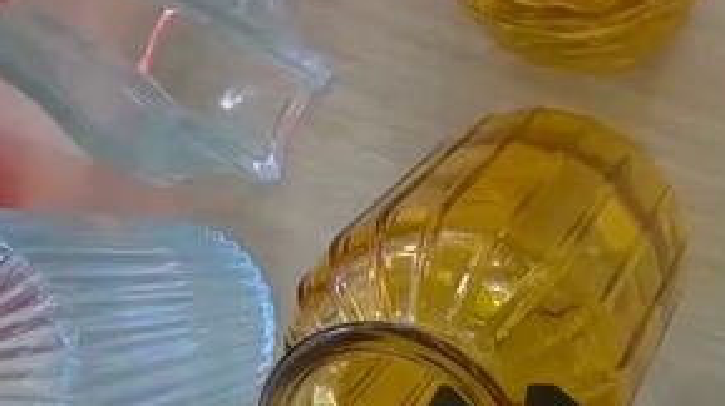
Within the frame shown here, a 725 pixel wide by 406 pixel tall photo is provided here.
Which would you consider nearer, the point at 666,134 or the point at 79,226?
the point at 79,226

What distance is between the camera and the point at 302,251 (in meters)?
0.222

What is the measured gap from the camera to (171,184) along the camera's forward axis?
0.762 feet

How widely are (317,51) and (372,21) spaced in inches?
0.65

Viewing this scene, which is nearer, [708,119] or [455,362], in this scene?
[455,362]

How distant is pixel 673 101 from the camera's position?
0.196 m

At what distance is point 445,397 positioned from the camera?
0.320ft

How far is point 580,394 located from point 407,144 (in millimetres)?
112

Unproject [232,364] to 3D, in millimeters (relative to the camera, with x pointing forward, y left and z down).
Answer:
(203, 32, 41)

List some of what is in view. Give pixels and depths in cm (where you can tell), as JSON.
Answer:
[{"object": "ribbed clear vase", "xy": [11, 362]}, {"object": "small ribbed amber vase", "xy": [510, 251], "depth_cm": 11.3}]

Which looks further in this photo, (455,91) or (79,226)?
(455,91)

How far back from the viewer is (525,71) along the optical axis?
0.207 metres

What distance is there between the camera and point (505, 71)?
209 mm

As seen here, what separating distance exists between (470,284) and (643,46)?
0.376 feet

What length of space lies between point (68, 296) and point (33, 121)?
123 mm

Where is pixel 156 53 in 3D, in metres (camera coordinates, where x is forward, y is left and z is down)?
(0.229, 0.054, -0.039)

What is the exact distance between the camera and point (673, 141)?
195mm

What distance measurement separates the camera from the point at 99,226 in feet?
0.587
